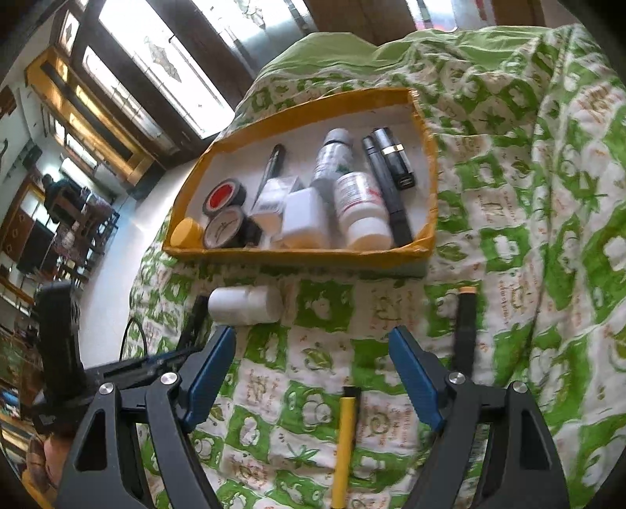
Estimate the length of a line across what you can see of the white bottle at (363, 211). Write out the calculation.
Actual size ~ 3.5 cm
Endpoints: (337, 217), (386, 207)
Apparent size = sqrt((386 - 337)**2 + (217 - 207)**2) = 50 px
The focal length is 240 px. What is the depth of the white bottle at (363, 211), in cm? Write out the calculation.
Depth = focal length * actual size / apparent size = 240 * 3.5 / 50 = 16.8 cm
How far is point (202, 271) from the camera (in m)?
0.25
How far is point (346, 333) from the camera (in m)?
0.16
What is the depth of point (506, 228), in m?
0.14
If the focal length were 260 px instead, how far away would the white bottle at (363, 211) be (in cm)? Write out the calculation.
Depth = focal length * actual size / apparent size = 260 * 3.5 / 50 = 18.2 cm
